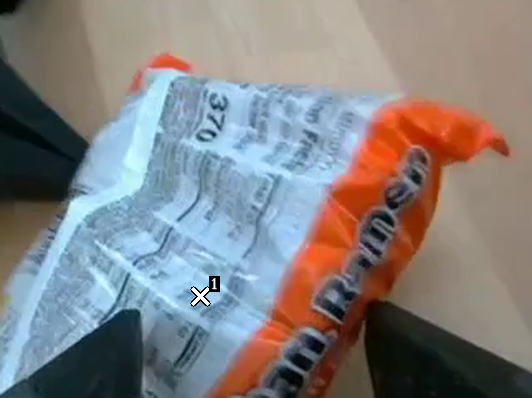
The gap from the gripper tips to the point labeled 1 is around 1.6 cm.
